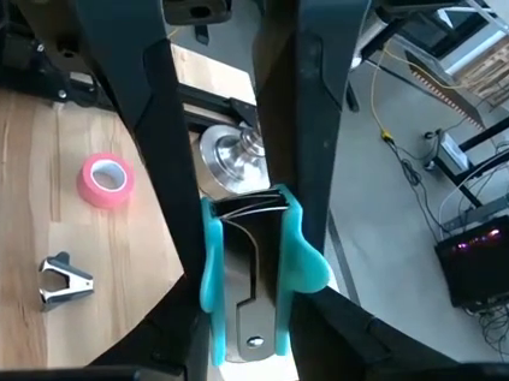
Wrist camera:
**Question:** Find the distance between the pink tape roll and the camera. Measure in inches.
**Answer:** About 18.5 inches

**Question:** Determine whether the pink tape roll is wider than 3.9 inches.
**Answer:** No

